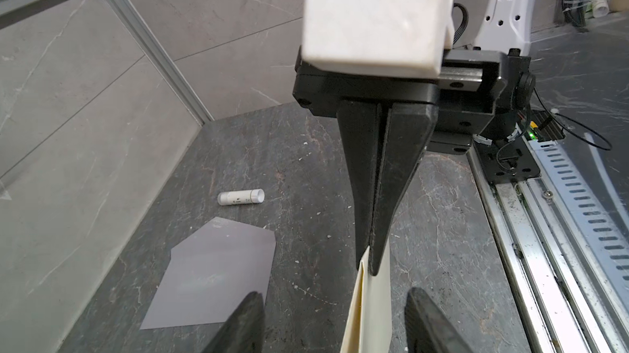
**Relative to the hand, does the pale lavender-grey long paper envelope at pixel (220, 265) fall on the left or right?**
left

**I want to know how far the pale lavender-grey long paper envelope at pixel (220, 265) is from the camera. A rough figure will do. Don't use digits.**
forty-six centimetres

